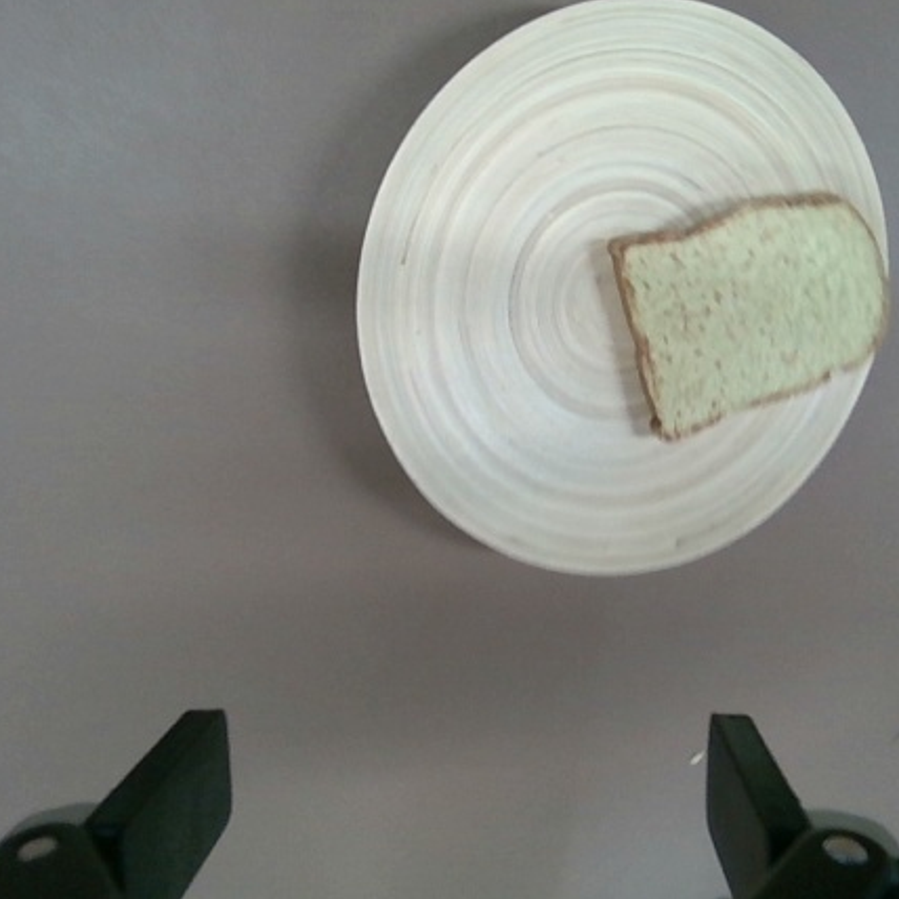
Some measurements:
Where, right or left, would the pale round plate at <626, 114> be in a left-right mirrored copy of the picture? Answer: left
Mirror this picture across its horizontal midline: is the bread at <757, 303> now right or left of centre? Answer: right
